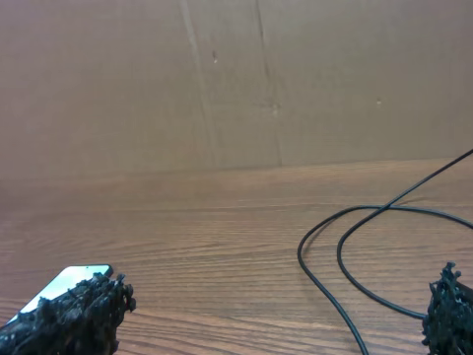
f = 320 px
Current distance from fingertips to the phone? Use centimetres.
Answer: 43.5
